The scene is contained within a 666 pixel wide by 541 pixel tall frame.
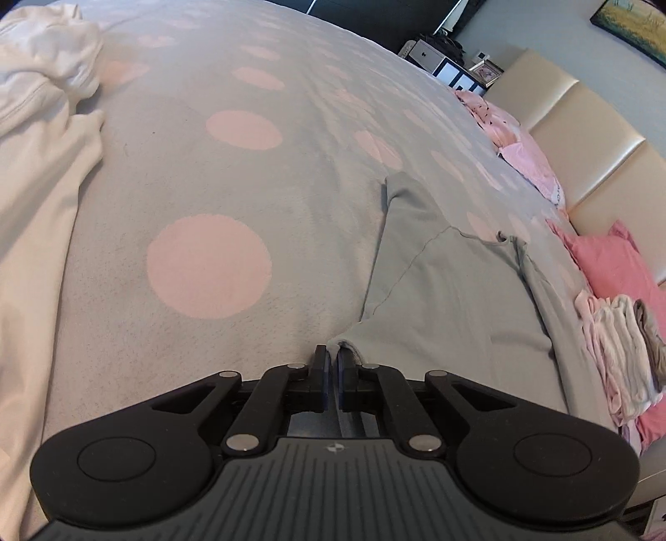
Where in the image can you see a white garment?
[42,145]

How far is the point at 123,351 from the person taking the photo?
0.12 metres

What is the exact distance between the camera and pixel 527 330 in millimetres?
297

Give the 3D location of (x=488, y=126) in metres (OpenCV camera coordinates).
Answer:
(0.581, -0.571, 0.976)

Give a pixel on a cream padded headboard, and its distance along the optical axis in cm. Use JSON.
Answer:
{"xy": [583, 137], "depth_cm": 88.9}

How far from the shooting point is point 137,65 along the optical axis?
0.781 ft

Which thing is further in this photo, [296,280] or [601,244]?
[601,244]

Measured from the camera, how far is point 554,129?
1018 millimetres

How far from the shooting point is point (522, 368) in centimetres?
25.8

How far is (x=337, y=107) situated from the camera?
38.8 cm

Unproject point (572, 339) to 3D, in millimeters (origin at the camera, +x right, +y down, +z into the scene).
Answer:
(344, 91, 345)

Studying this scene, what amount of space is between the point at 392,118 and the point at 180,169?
1.332 feet

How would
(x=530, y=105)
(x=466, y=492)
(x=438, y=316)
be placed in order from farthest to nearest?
1. (x=530, y=105)
2. (x=438, y=316)
3. (x=466, y=492)

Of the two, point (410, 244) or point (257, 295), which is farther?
point (410, 244)

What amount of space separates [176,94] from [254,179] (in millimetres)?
143

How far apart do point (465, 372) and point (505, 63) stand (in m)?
2.02

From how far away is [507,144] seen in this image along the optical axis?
2.966 ft

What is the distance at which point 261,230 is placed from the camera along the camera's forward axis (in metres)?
0.20

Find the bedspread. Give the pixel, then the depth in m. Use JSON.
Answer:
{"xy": [207, 166], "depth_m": 0.205}
